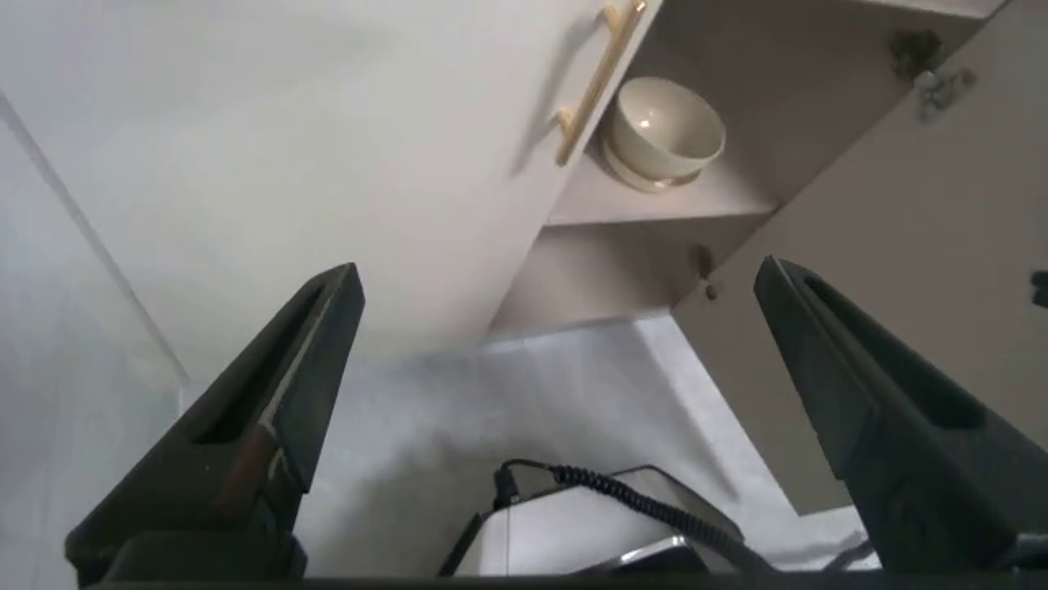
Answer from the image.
Please provide the camera-relative position of the handle as an (x, y, z) triple in inches, using the convention x right, y down, z forward.
Answer: (1.7, -5.6, 16.9)
